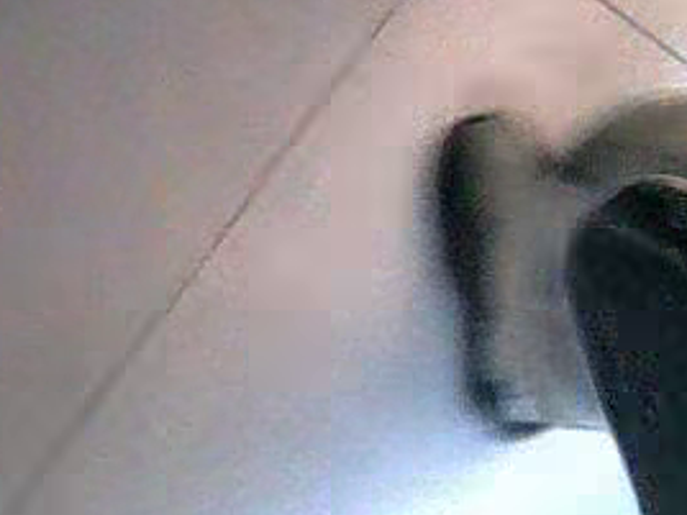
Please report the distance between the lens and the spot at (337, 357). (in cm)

Estimated at 64.6 cm.

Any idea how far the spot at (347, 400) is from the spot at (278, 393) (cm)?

The distance is about 4.2 cm.

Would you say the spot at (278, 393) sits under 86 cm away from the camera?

yes

